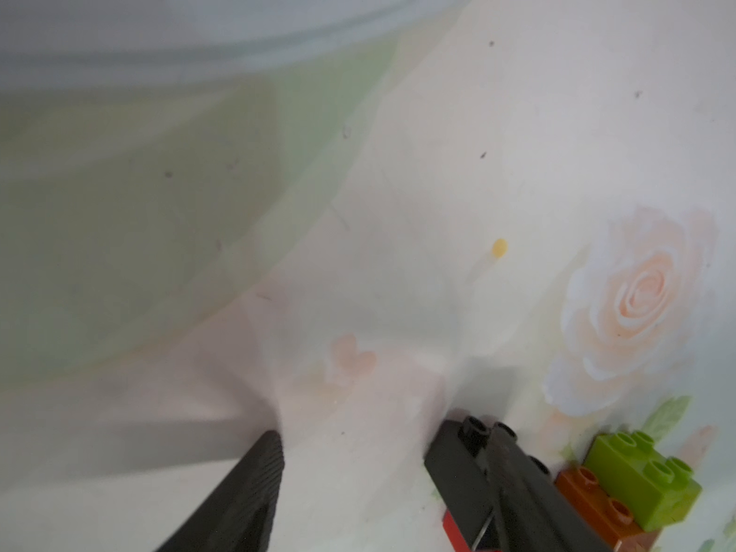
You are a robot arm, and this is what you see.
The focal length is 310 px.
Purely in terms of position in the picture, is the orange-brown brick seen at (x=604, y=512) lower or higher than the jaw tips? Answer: lower
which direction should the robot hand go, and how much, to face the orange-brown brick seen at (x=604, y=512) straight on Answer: 100 mm to the right, 70 mm down
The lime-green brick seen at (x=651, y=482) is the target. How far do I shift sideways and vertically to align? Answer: 118 mm to the right, 54 mm down
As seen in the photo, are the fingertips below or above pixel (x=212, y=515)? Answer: above
